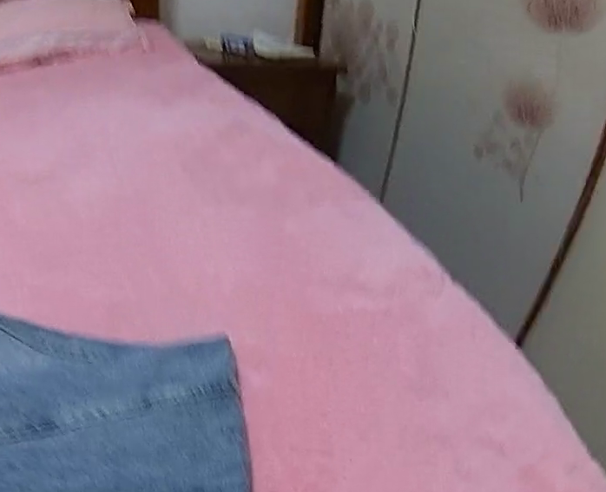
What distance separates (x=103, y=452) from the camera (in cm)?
27.5

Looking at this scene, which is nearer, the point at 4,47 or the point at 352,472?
the point at 352,472

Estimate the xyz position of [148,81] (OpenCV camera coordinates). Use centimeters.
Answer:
(-31.0, -37.7, 111.0)

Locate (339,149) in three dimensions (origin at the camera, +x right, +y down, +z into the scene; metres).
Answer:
(0.157, -0.382, 2.089)

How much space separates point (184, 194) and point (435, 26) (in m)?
1.20

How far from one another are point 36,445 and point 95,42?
1355mm

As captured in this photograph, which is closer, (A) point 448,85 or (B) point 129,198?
(B) point 129,198

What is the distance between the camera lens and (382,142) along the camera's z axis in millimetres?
1827

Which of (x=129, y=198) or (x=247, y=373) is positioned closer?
(x=247, y=373)

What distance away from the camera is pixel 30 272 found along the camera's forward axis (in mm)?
451

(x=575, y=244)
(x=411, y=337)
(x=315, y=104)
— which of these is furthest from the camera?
(x=315, y=104)

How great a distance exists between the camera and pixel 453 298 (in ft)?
1.73

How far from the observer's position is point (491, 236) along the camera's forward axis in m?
1.40

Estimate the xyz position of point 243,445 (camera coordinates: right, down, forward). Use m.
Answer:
(-0.034, 0.120, 0.305)

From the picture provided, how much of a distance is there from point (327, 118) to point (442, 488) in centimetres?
174.2

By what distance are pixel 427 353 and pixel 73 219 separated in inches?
15.24

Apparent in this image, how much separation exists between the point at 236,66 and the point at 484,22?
2.493 ft

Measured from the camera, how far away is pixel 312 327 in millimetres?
434

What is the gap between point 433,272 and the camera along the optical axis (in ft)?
1.85

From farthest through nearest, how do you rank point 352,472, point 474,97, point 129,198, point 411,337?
point 474,97 → point 129,198 → point 411,337 → point 352,472

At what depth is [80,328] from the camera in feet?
1.28

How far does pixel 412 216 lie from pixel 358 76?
575 millimetres

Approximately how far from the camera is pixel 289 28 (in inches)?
83.60
